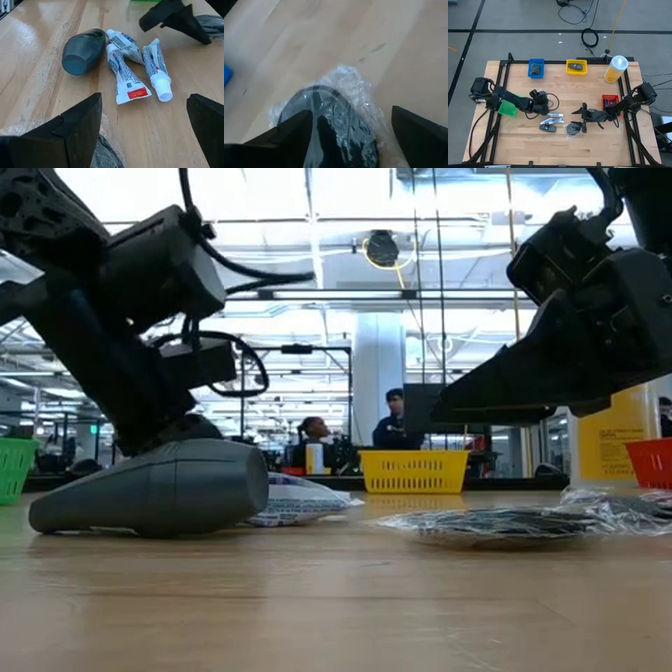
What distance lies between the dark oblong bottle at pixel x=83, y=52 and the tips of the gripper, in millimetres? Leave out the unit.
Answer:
123
